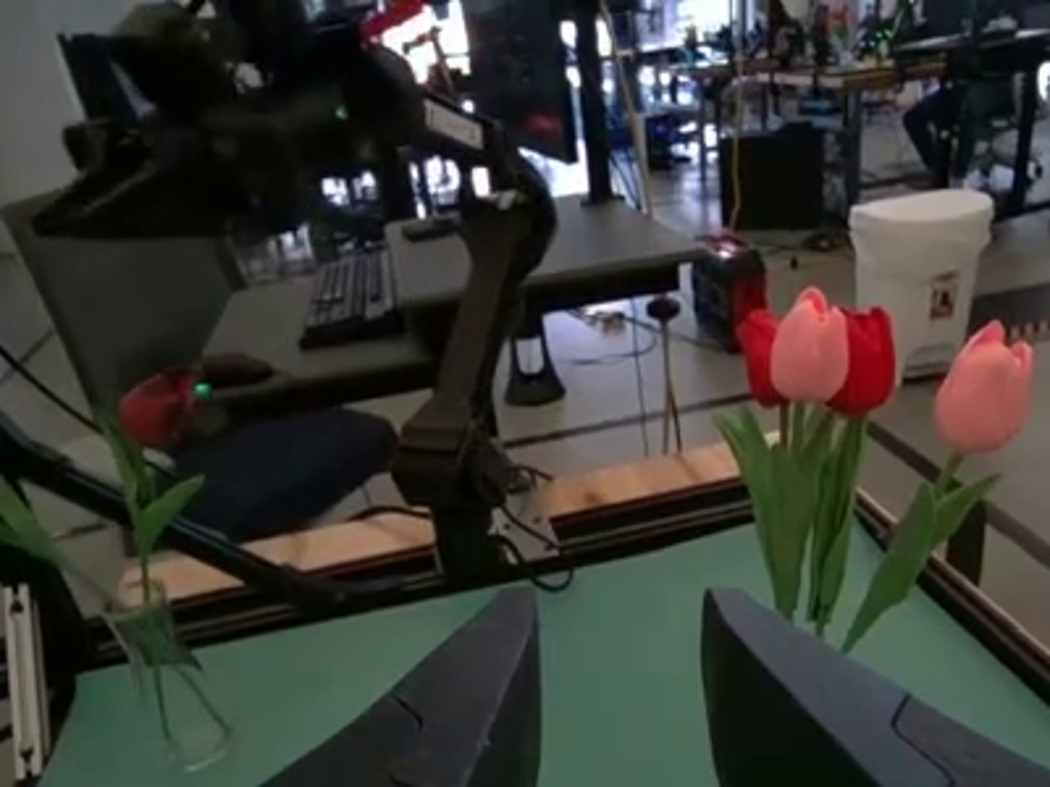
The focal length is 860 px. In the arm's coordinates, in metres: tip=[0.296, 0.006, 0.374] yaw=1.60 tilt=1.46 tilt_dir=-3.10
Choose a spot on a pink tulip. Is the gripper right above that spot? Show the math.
Pink tulip: pixel (985, 389)
Where the gripper would land: below the picture
Error right in the picture ≈ 0.145 m
Error up in the picture ≈ 0.209 m
Picture right, in the arm's axes = (cos(yaw), sin(yaw)) = (cos(1.60), sin(1.60)) = (-0.029, 1.000)
Picture up, in the arm's axes = (-sin(yaw), cos(yaw)) = (-1.000, -0.029)
Move = error right × picture right + error up × picture up = 0.145 × (-0.029, 1.000) + 0.209 × (-1.000, -0.029) = (-0.213, 0.139) m
Goal = tip + move = (0.296, 0.006) + (-0.213, 0.139) = (0.083, 0.145) m
Length of the move = √((-0.213)² + 0.139²) = 0.254 m
Lined up (within 0.02 m)? 0.254 ≥ 0.02, so no
